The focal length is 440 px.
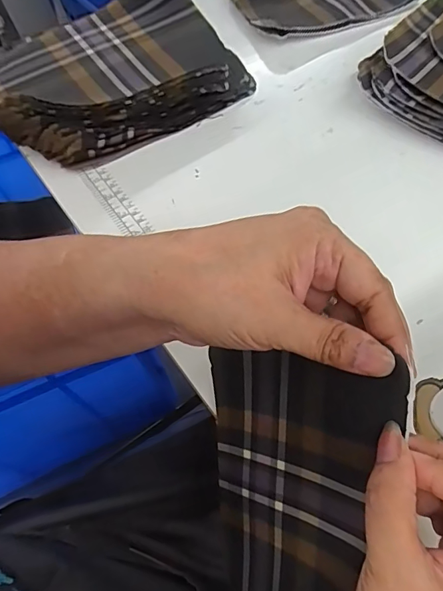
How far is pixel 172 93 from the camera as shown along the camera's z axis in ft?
1.433

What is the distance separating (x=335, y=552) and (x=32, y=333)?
19.1cm

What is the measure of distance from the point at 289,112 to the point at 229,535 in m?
0.411

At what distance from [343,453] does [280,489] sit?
59mm

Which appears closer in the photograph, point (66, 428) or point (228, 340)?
point (228, 340)

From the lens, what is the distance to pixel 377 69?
16.83 inches

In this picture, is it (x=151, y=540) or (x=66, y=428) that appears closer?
(x=151, y=540)

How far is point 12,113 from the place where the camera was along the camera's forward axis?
0.409 m

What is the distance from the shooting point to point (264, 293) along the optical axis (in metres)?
0.191

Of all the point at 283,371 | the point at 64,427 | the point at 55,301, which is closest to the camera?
the point at 55,301

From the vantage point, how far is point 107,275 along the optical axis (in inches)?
8.05

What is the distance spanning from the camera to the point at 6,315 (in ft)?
0.763

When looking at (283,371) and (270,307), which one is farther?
(283,371)

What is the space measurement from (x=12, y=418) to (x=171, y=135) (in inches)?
12.01

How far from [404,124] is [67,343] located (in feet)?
1.118

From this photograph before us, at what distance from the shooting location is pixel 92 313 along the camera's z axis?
21.3 centimetres

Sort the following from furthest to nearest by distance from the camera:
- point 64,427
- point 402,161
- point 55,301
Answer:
point 64,427 > point 402,161 > point 55,301

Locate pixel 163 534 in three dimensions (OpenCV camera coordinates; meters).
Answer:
(-0.055, 0.230, 0.405)

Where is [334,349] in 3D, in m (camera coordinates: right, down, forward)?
(0.052, 0.026, 0.193)

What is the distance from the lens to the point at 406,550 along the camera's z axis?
0.153m

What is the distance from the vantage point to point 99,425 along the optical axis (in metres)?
0.529

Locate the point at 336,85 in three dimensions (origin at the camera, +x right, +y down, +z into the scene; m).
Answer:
(0.115, -0.191, 0.452)

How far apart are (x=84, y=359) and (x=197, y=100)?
0.286 meters
